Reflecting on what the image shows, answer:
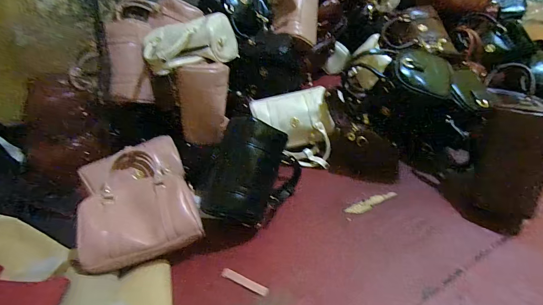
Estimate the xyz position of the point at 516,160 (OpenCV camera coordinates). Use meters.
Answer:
(0.554, 0.017, 0.704)

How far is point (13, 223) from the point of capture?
793 millimetres

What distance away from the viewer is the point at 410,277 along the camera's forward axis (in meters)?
0.64

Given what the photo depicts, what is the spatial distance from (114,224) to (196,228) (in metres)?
0.16

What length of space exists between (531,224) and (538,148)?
16.8 cm

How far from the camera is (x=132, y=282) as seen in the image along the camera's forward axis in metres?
0.65

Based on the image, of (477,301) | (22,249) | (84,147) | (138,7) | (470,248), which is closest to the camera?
(477,301)

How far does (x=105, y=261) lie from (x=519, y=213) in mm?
879

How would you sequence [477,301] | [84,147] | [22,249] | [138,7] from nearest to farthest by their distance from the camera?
[477,301] < [22,249] < [84,147] < [138,7]

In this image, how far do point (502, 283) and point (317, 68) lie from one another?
3.038 feet

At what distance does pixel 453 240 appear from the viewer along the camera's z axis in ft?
2.26

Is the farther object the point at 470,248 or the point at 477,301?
the point at 470,248

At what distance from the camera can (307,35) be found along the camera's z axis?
1062 millimetres

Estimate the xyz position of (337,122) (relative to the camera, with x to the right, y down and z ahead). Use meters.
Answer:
(0.180, -0.082, 0.869)

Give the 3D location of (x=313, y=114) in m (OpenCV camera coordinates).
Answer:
(0.117, -0.105, 0.870)

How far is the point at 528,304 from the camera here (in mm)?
580

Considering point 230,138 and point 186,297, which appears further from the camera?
point 230,138

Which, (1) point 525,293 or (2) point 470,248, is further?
(2) point 470,248

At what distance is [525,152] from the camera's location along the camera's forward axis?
691mm

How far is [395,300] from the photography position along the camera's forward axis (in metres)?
0.60

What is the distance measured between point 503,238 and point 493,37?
0.79m

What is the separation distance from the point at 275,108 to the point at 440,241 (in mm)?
517

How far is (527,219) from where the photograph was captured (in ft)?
2.28
